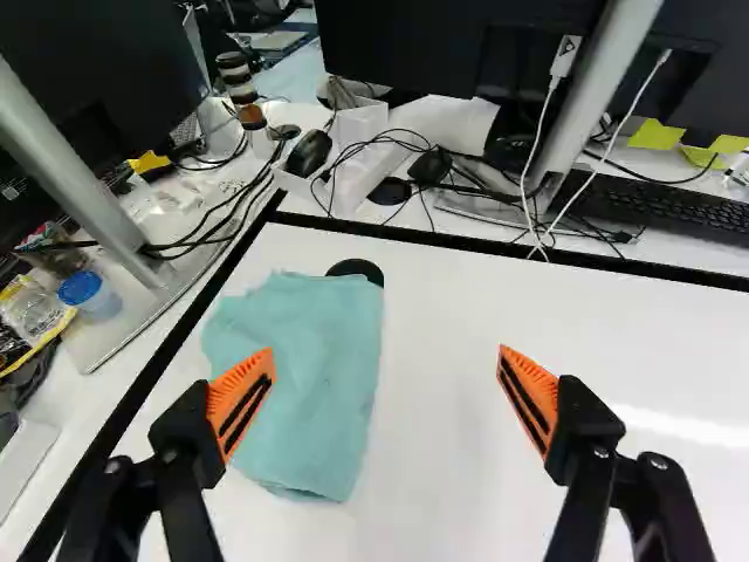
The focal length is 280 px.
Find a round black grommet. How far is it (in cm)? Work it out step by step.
Location: (357, 271)
Edge pixels: (333, 265), (383, 275)
Apparent size = sqrt((383 - 333)**2 + (275 - 265)**2) = 51 px
True size ~ 7.5 cm
Distance from the camera = focal length * true size / apparent size = 280 * 7.5 / 51 = 41.2 cm
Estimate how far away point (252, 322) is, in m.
0.339
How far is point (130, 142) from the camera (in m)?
0.406
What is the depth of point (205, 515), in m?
0.085
